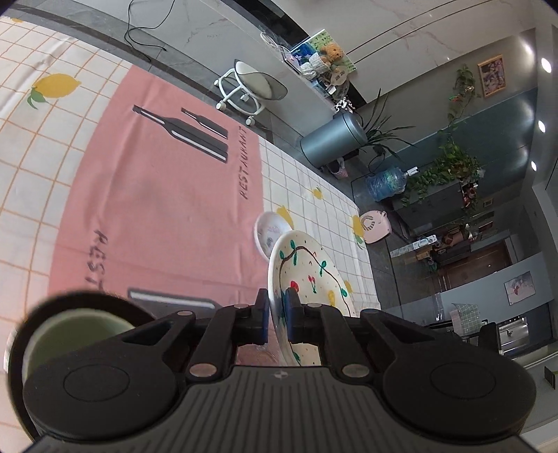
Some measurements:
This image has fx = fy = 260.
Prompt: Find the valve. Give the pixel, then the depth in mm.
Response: I can't spot any valve.

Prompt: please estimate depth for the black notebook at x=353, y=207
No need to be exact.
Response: I don't see the black notebook anywhere in the frame.

Prompt: Tell me the distance between the point at x=257, y=79 and the point at x=151, y=218. No need to be exact.
Response: 1034 mm

Prompt: Where in the image can you see the white painted plate?
Response: x=307, y=275

